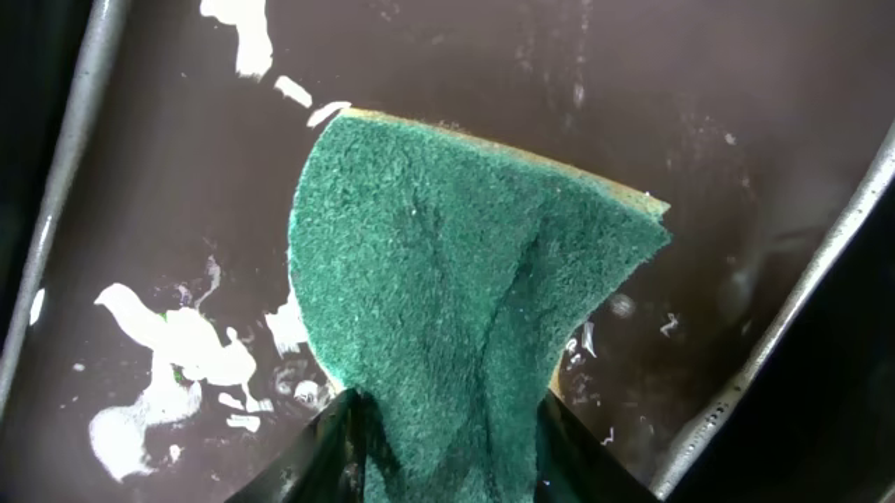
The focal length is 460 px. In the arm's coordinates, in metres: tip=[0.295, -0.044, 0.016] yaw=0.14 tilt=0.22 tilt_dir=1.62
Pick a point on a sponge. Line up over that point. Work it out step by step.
Sponge: pixel (463, 308)
Where the gripper would land: (443, 413)
Gap right in the image: about 0.003 m
Gap up in the image: about 0.025 m
Image right, in the arm's axes = (cos(yaw), sin(yaw)) = (cos(0.14), sin(0.14)) = (0.990, 0.140)
Image up, in the arm's axes = (-sin(yaw), cos(yaw)) = (-0.140, 0.990)
Move = gap right * image right + gap up * image up = 0.003 * (0.990, 0.140) + 0.025 * (-0.140, 0.990) = (-0.001, 0.025) m
New position = tip + move = (0.295, -0.044) + (-0.001, 0.025) = (0.294, -0.019) m
Length of the move = sqrt((-0.001)^2 + 0.025^2) = 0.025 m
Lined up to begin with (within 0.02 m)? 0.025 >= 0.02, so no
